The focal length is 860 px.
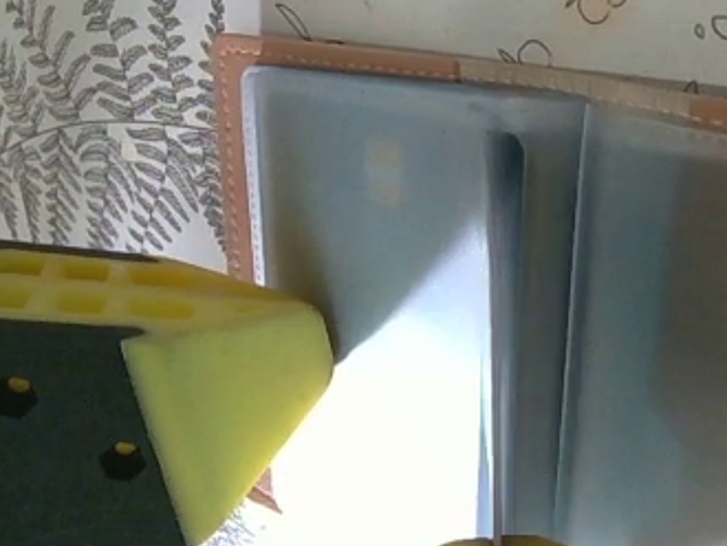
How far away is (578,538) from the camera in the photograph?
13.3cm

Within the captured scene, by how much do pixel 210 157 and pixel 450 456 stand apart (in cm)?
8.6

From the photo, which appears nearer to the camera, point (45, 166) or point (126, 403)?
point (126, 403)

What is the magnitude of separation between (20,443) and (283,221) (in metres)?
0.057

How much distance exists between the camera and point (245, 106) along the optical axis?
0.164m

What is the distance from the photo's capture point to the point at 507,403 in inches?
5.18

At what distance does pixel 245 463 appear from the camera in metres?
0.141

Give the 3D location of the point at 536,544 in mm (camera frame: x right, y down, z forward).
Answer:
(17, 27, 85)

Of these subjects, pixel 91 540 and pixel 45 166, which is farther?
pixel 45 166

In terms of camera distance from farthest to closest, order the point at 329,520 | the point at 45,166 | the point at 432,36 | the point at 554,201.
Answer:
1. the point at 45,166
2. the point at 329,520
3. the point at 432,36
4. the point at 554,201

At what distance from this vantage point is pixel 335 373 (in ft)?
0.535

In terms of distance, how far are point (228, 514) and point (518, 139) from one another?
7.4 cm

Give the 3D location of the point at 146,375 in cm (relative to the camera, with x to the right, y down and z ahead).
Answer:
(-3.0, 1.4, 12.8)

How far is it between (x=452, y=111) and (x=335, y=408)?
2.65 inches

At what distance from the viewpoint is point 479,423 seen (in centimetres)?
14.0

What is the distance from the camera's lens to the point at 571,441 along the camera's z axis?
0.129 meters

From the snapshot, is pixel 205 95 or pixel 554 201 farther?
pixel 205 95

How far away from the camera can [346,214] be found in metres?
0.148

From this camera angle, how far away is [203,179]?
0.645ft

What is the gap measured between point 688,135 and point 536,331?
0.122 ft

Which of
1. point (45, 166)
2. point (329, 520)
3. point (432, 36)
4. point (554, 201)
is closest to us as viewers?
point (554, 201)

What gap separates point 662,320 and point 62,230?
0.184m

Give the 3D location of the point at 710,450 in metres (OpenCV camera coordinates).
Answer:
(0.047, 0.024, 0.113)
